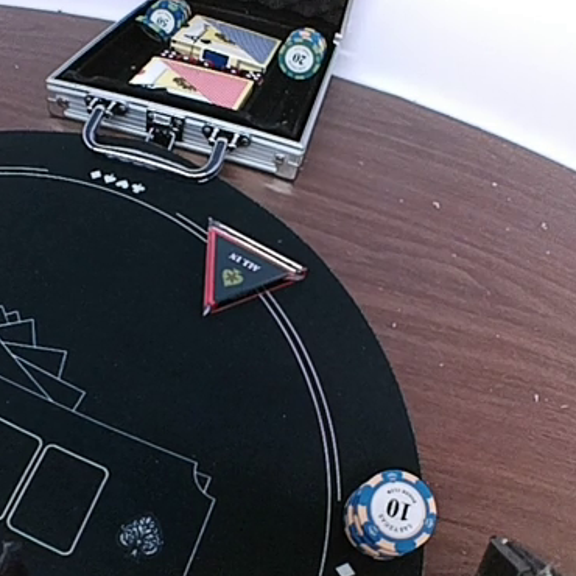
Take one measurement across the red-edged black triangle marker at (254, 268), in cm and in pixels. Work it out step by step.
Actual size ≈ 6.0 cm
Edges: (205, 266), (305, 272)
Size in pixels = √((305 − 205)² + (272 − 266)²) = 100 px
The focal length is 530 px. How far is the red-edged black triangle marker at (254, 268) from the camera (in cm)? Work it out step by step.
Distance = focal length × actual size / size in pixels = 530 × 6.0 / 100 = 31.8 cm
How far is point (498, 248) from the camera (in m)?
0.380
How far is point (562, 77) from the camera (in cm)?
44.6
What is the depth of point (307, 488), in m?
0.242
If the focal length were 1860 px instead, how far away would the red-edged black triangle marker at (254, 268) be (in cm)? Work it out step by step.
Distance = focal length × actual size / size in pixels = 1860 × 6.0 / 100 = 111.6 cm
